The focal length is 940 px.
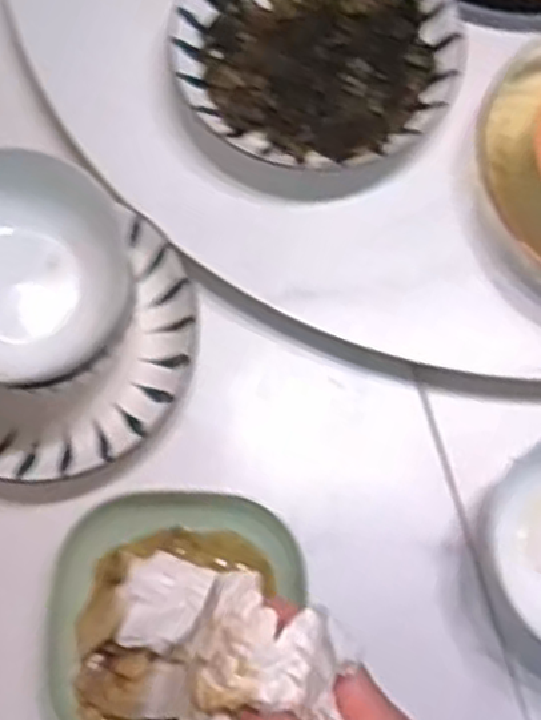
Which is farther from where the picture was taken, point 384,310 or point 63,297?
point 384,310

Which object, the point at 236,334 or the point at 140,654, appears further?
the point at 236,334

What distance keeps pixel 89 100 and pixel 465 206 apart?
0.258 m

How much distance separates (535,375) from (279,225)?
0.182 m

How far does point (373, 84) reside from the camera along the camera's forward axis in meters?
0.580

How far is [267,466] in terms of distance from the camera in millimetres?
587

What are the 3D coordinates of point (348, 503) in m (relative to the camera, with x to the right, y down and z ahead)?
(0.047, 0.087, 0.582)

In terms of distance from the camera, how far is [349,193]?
0.588m

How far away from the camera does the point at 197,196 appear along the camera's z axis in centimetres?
59.5

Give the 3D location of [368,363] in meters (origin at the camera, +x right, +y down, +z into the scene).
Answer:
(0.061, 0.002, 0.588)

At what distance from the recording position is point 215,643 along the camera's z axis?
0.401m

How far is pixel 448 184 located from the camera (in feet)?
1.916

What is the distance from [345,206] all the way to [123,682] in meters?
0.307

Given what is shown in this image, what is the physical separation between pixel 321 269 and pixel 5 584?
0.894 ft

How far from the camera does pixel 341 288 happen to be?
1.920 ft

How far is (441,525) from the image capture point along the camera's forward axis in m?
0.572

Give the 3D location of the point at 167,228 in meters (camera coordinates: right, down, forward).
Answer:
(-0.066, -0.084, 0.592)

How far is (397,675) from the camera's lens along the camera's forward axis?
55.4 centimetres

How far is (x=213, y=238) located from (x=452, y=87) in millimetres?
177
